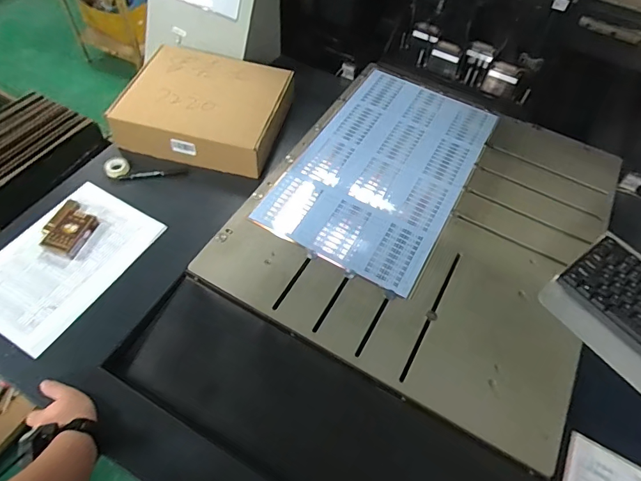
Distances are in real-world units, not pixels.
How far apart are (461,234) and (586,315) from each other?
0.27 m

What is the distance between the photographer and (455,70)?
105.7 cm

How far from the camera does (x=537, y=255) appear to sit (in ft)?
2.67

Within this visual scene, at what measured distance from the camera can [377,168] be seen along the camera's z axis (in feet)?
3.05

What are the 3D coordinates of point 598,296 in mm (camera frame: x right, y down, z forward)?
(412, 83, 633)

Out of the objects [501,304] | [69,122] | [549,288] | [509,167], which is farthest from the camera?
[69,122]

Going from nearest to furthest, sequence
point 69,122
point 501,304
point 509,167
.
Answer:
point 501,304, point 509,167, point 69,122

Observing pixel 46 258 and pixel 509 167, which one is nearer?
pixel 46 258

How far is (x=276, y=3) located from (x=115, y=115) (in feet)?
1.54

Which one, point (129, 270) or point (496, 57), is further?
point (496, 57)

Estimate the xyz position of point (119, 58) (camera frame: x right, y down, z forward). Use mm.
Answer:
(-1077, -974, 2298)

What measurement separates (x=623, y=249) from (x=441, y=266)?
28.0 centimetres

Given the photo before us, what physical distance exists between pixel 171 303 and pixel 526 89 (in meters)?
0.92

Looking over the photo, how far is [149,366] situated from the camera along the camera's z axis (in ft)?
2.33

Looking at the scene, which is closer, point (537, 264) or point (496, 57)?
point (537, 264)

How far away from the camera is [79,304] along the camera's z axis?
0.72 metres

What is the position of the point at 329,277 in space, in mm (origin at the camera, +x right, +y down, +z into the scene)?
(16, 66, 759)

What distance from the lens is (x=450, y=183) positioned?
0.91 m

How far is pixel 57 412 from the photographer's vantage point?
0.59 meters

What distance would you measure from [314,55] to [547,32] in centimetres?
74.4

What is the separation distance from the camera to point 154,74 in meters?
0.95

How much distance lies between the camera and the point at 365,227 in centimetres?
83.5

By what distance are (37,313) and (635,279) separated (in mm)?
945
